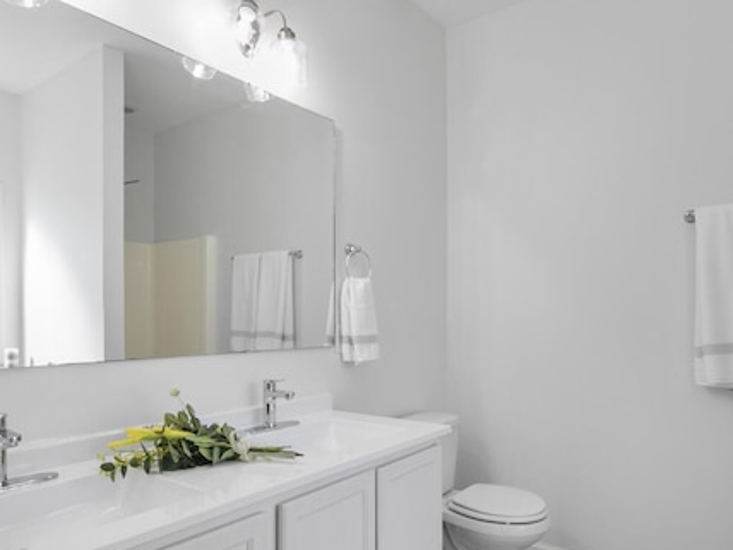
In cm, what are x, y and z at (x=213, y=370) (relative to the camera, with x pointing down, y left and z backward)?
(30, 48, -183)

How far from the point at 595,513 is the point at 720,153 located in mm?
1609

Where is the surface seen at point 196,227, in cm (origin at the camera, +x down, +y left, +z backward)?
(-15, 52, -180)

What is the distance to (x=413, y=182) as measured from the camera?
2757 millimetres

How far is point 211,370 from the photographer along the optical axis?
5.98 feet

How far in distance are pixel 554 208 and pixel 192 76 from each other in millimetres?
1681

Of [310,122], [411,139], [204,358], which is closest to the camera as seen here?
[204,358]

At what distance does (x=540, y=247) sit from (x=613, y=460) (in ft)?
3.27

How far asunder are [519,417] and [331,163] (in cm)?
149

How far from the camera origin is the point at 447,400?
297 centimetres

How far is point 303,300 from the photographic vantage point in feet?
7.05

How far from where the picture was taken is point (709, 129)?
228 cm

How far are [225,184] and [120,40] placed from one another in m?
0.49

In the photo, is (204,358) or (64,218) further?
(204,358)

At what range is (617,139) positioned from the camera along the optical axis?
2504mm

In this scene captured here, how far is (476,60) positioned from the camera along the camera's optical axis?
116 inches

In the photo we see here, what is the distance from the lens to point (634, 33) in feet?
8.13

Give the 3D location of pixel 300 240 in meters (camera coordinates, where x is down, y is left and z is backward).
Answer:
(-0.13, 0.24, -2.15)

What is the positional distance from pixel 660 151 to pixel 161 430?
2184 mm

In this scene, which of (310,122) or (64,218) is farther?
(310,122)

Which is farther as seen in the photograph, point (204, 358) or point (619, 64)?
point (619, 64)

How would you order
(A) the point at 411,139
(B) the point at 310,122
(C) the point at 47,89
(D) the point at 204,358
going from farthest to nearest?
(A) the point at 411,139 → (B) the point at 310,122 → (D) the point at 204,358 → (C) the point at 47,89

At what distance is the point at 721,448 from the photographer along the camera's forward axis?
87.0 inches
